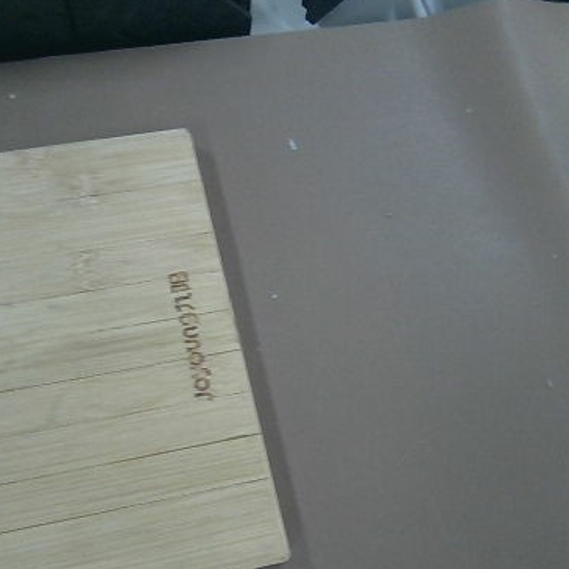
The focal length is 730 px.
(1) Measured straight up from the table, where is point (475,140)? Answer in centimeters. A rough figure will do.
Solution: 0
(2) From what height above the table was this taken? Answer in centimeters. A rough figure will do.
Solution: 38
